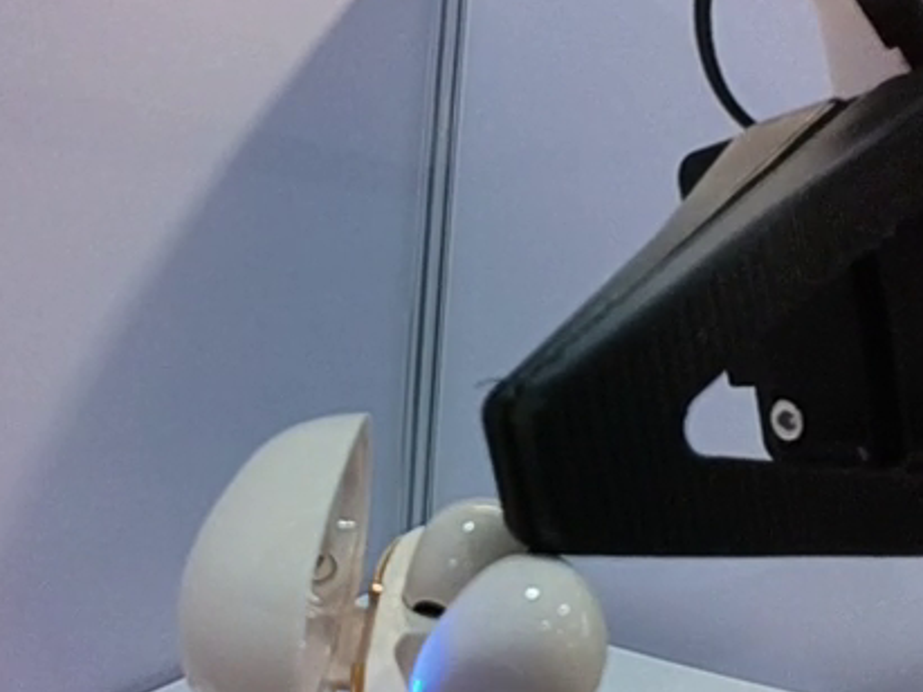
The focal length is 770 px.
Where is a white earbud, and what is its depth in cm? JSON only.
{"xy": [519, 643], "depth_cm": 6.2}
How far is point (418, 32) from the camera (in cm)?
88.2
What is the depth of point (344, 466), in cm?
8.5
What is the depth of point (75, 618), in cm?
56.4
